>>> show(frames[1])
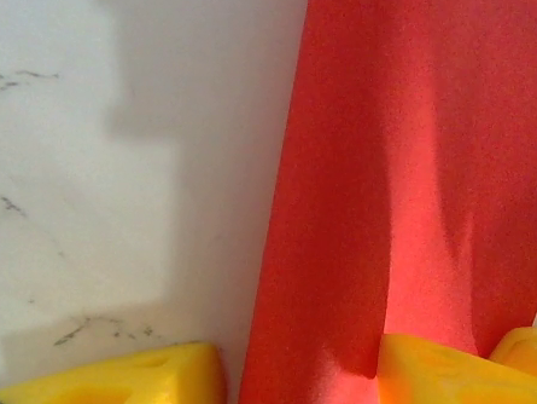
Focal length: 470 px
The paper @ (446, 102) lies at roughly 9.1 cm from the camera.
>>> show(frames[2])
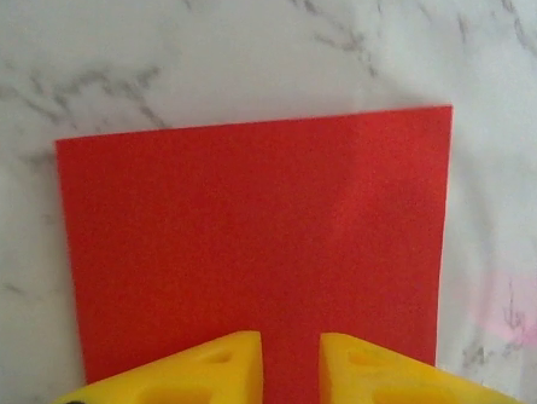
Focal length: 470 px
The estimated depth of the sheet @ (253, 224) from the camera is 8.9 cm.
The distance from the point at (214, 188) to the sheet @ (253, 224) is 1.1 cm.
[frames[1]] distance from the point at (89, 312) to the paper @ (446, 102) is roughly 7.5 cm
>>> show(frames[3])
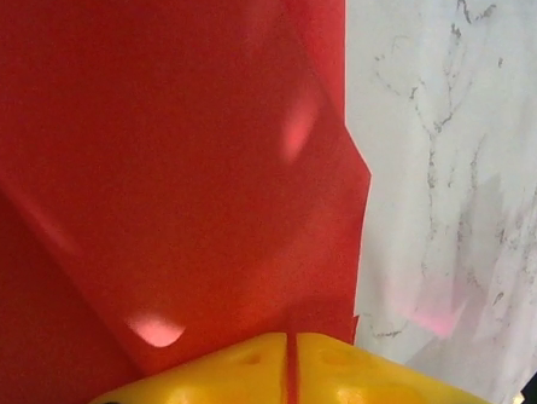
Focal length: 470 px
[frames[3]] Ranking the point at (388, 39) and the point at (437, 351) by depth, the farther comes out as the point at (437, 351).
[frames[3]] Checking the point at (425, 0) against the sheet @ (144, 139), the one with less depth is the sheet @ (144, 139).
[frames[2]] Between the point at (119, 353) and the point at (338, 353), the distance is 3.6 cm.
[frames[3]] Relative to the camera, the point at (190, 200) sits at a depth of 6.7 cm.
